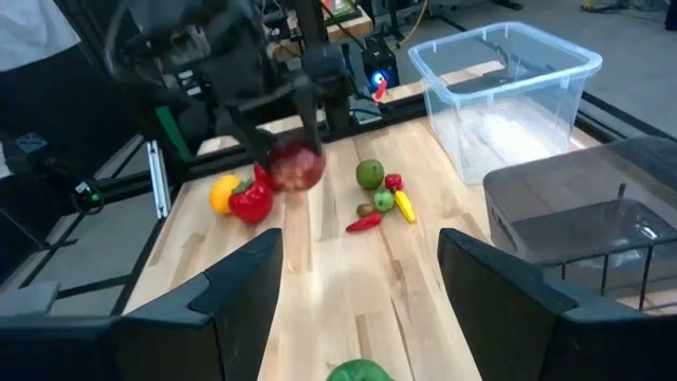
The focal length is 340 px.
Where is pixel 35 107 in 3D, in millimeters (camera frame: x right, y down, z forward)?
(-2460, -657, 2782)

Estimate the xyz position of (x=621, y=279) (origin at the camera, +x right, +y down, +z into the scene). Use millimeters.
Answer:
(209, 68, 250)

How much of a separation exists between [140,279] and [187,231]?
106mm

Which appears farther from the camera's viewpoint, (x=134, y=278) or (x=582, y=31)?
(x=582, y=31)

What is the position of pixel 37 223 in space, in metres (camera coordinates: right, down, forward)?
(-2.173, 0.261, 2.474)

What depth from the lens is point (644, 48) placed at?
8.188ft

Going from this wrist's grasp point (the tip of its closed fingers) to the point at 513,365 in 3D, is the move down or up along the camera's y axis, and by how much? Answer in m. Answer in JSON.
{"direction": "down", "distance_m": 0.019}

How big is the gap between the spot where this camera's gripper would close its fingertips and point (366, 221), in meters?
0.377

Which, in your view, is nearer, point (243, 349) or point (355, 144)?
point (243, 349)

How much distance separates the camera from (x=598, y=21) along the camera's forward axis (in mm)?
3095

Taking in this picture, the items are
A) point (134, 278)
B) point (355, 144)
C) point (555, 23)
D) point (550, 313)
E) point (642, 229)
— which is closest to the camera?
point (550, 313)

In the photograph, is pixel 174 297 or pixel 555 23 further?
pixel 555 23

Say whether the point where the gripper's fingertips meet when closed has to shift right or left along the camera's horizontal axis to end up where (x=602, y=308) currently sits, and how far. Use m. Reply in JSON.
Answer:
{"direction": "right", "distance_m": 0.037}

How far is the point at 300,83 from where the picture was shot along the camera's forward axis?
35.6 cm

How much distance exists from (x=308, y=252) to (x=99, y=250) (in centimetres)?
239.8

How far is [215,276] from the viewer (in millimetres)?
72

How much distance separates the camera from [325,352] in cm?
35.6

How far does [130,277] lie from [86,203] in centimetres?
35.0

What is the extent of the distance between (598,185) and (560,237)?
80 millimetres

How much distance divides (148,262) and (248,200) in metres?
0.195

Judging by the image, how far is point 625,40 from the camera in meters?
2.666

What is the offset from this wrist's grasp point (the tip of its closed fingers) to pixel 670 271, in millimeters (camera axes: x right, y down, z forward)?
(224, 40, 130)

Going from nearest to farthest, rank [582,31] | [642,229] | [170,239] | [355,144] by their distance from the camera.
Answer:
[642,229], [170,239], [355,144], [582,31]

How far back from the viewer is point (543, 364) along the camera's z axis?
6.3 centimetres

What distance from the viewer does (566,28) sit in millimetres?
3144

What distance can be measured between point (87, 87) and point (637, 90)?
172.84 inches

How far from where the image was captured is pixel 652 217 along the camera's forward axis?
0.380m
